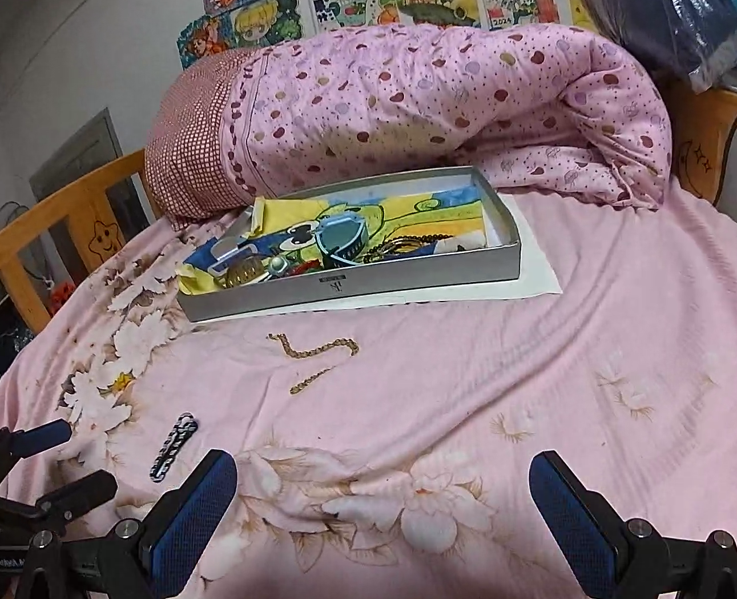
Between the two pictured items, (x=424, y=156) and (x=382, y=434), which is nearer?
(x=382, y=434)

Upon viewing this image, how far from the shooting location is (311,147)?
1.626 ft

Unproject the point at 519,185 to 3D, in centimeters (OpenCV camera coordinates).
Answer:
(21.4, -17.1, 45.8)

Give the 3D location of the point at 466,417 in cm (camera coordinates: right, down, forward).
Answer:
(5.6, 6.6, 18.7)

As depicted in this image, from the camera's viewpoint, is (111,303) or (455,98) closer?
(455,98)

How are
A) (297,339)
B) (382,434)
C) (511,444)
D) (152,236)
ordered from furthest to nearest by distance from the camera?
(152,236) → (297,339) → (382,434) → (511,444)

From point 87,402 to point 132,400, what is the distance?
8.5cm

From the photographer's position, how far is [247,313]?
0.345m

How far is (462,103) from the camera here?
39.7 centimetres

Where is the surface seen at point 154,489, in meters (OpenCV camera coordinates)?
(-0.147, 0.120, 0.178)

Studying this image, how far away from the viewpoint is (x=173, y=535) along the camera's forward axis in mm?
60

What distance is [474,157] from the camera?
0.499 m

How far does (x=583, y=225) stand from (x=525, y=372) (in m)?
0.243

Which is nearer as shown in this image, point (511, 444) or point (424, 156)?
point (511, 444)

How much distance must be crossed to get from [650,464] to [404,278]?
0.775 ft

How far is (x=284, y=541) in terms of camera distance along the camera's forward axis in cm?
14.4

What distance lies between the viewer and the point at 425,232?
0.395 m

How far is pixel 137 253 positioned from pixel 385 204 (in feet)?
1.616

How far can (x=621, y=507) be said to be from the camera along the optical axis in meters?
0.112

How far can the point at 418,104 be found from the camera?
412 mm

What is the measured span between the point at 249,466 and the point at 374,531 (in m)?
0.071

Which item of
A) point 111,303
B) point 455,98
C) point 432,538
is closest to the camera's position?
point 432,538

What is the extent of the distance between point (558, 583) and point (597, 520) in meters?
0.081
